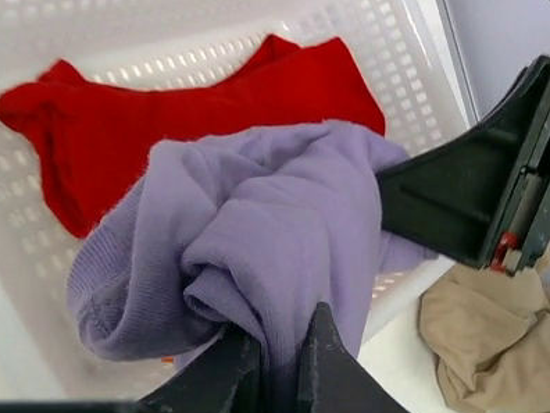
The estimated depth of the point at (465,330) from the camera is 49 cm.
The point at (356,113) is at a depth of 41 cm.
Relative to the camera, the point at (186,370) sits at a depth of 9 cm.
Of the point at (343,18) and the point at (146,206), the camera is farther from the point at (343,18).
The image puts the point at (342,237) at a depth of 15 cm.
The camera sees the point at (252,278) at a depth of 11 cm.
